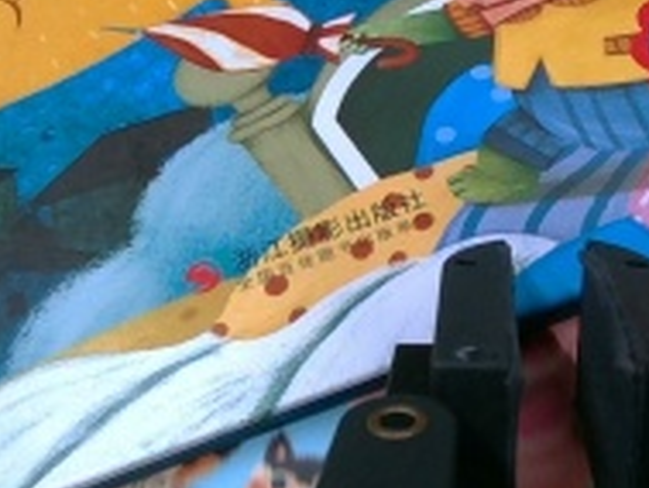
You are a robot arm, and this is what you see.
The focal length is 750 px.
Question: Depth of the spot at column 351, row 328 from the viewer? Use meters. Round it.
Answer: 0.10 m

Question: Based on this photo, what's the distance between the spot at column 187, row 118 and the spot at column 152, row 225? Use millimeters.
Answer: 24 mm

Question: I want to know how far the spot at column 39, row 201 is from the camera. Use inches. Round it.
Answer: 5 in

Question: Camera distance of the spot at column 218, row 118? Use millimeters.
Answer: 128 mm

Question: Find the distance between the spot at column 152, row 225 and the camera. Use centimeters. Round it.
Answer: 11 cm

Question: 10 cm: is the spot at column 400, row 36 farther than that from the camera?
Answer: yes

